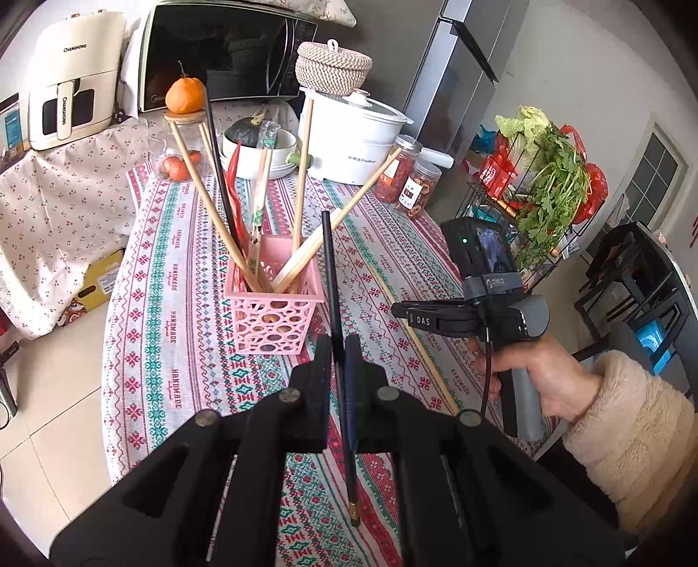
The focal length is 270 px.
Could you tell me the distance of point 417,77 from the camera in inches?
22.99

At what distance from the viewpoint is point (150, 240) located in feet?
1.031

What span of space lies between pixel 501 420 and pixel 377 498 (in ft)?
0.597

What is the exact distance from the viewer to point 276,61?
518mm

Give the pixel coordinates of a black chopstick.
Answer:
(328, 262)

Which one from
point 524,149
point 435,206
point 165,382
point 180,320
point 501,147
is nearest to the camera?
point 165,382

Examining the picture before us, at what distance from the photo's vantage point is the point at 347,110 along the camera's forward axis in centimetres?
42.9

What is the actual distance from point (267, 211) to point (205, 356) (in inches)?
10.65

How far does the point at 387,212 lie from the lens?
54.3 cm

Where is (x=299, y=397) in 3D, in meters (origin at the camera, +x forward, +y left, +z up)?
(0.072, 0.011, -0.036)

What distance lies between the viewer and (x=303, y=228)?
426 millimetres

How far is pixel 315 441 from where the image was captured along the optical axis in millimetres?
61

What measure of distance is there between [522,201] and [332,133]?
1.456 ft

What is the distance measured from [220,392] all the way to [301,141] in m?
0.503

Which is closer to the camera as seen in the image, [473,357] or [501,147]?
[473,357]

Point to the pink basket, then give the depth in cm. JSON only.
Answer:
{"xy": [273, 314], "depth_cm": 22.0}

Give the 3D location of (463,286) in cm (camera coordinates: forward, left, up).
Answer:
(20.7, -10.6, -1.0)

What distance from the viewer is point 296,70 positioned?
464mm

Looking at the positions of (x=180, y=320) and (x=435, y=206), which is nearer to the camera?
(x=180, y=320)
